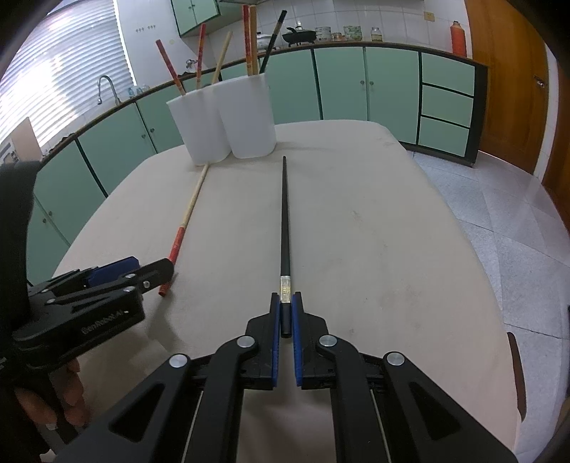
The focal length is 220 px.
### Can the camera see the black chopstick right now? True or false?
true

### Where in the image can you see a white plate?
I don't see any white plate in this image.

